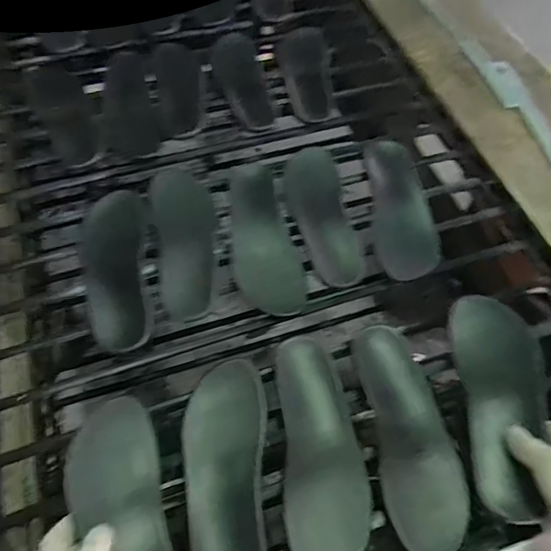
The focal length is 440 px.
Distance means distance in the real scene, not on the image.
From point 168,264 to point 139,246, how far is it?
49mm

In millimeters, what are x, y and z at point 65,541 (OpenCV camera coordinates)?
(-199, 253, 423)

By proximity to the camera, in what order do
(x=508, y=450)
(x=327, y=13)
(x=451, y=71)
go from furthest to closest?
1. (x=327, y=13)
2. (x=451, y=71)
3. (x=508, y=450)

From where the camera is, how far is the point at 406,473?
1.648 feet

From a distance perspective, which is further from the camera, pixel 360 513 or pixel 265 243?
pixel 265 243

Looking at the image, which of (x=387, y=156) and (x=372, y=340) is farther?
(x=387, y=156)

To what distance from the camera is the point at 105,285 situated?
1.912 feet

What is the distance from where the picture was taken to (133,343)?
21.57 inches

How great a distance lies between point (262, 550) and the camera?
1.474 ft

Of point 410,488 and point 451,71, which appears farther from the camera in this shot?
point 451,71

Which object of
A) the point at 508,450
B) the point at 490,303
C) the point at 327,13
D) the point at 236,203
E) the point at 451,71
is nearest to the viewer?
the point at 508,450

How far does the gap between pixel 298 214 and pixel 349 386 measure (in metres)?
0.26

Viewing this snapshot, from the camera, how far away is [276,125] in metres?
0.78

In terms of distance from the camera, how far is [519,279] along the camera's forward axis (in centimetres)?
92.7

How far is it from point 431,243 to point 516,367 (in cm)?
20.1

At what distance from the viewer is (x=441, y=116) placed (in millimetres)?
795

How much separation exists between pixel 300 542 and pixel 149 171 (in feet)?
1.85

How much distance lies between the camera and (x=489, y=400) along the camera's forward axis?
502 millimetres

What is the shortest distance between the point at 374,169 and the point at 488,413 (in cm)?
38.7

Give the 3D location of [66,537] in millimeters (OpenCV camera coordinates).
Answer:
(-200, 252, 427)

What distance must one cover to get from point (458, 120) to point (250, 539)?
0.69 meters

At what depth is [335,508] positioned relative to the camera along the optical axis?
48.0 centimetres

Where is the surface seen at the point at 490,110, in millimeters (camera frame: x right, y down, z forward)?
(368, -282, 762)
